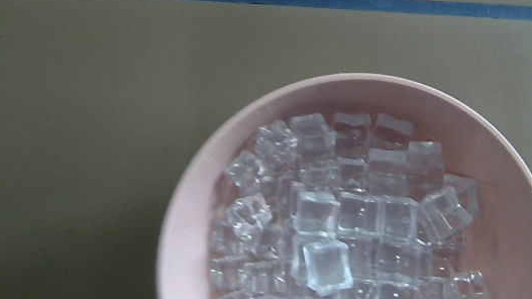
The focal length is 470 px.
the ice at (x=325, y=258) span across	0.024 m
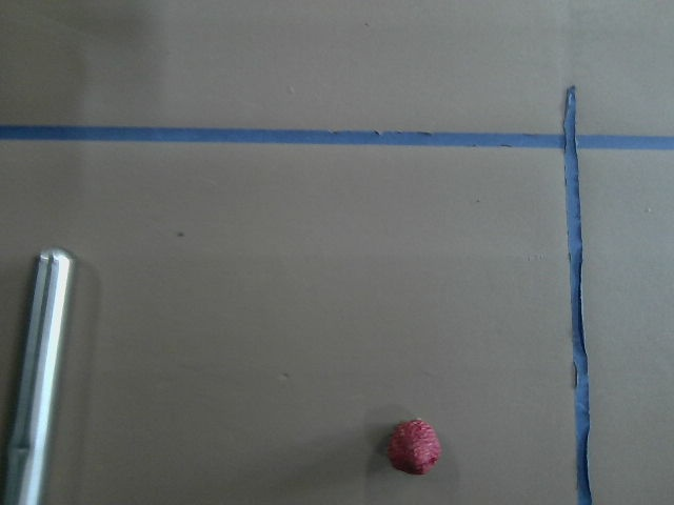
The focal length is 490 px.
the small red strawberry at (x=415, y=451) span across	0.030 m
